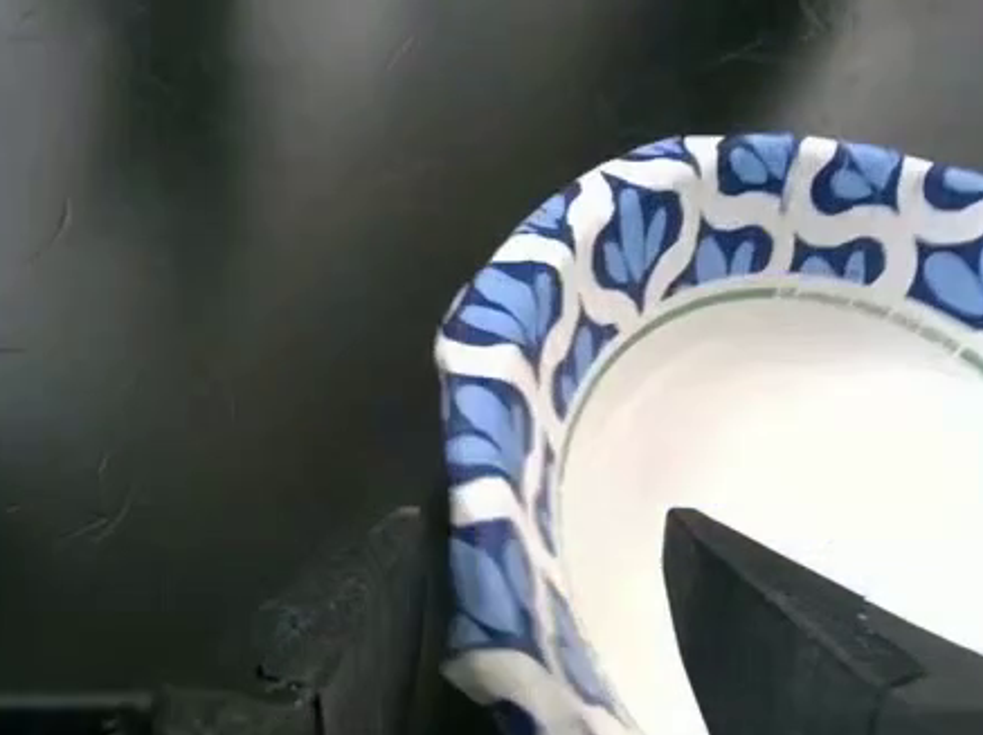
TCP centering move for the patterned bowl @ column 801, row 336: Right: 7 cm, up: 1 cm.
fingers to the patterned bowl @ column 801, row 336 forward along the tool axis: 7 cm.
